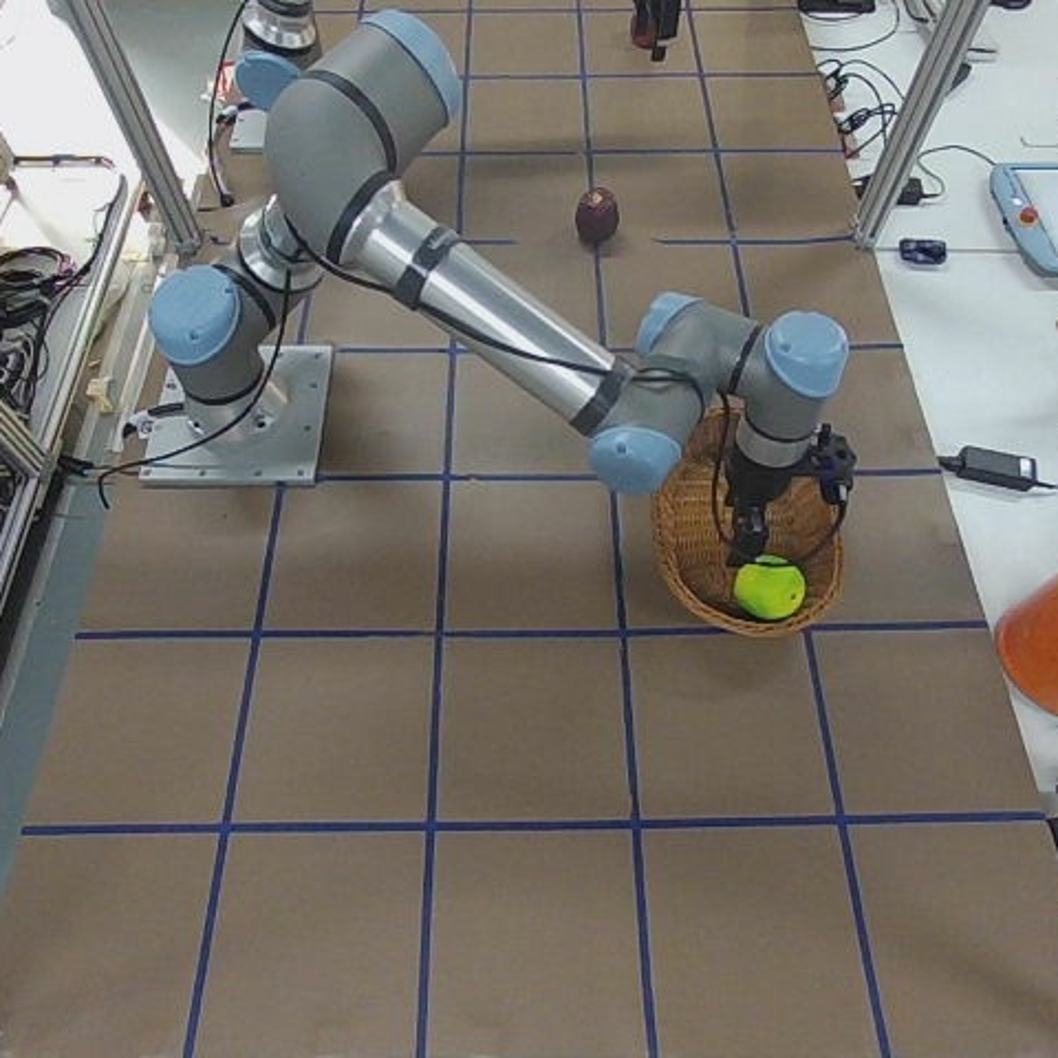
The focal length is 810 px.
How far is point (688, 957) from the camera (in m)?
0.877
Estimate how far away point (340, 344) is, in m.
1.302
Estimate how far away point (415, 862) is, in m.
0.927
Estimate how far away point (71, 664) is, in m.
1.041
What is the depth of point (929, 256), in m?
1.496
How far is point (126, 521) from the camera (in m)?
1.149
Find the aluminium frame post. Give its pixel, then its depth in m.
(953, 45), 1.099 m
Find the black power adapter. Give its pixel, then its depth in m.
(981, 466), 1.253 m
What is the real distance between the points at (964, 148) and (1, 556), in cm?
227.2
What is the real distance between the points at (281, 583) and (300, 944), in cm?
44.1
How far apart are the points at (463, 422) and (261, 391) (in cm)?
29.4
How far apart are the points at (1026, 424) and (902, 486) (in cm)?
32.4
